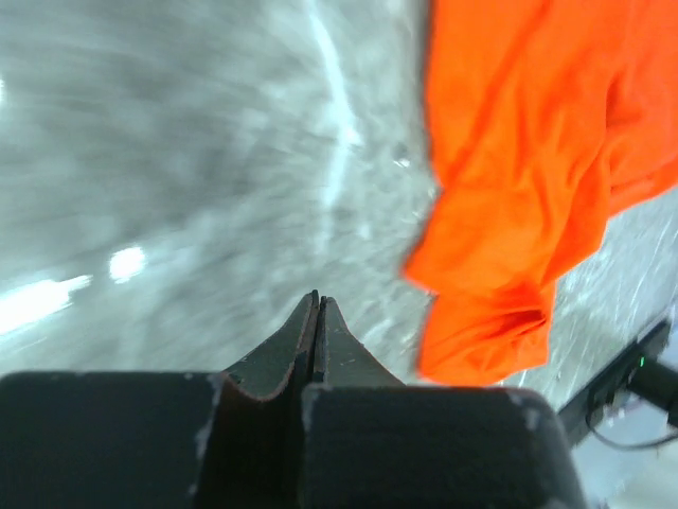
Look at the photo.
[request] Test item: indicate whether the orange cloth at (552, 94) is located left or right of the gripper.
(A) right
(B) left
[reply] (A)
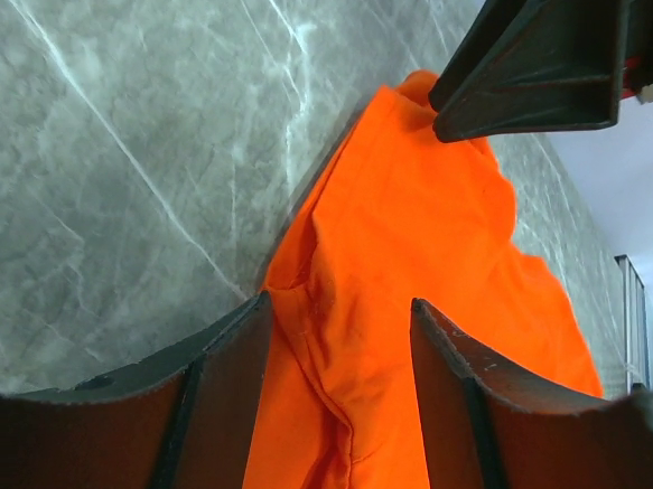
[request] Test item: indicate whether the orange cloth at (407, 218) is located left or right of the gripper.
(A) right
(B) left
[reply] (A)
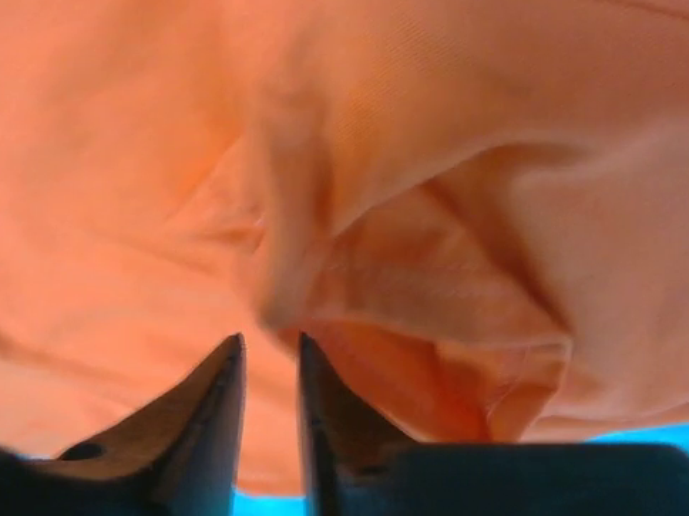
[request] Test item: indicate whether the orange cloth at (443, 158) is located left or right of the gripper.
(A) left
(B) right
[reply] (B)
